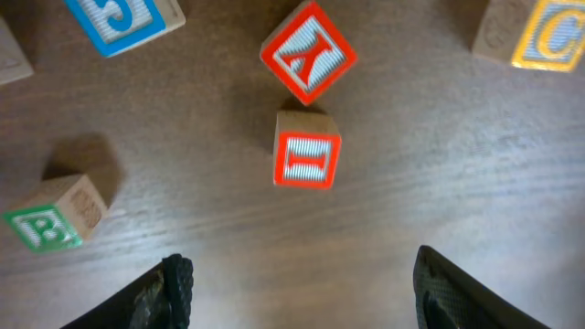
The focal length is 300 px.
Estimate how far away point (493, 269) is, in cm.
24.1
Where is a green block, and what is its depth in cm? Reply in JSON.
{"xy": [47, 233], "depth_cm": 16.1}
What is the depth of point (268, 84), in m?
0.16
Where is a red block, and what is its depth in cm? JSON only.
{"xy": [307, 143], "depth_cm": 14.2}
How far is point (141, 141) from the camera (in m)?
0.17
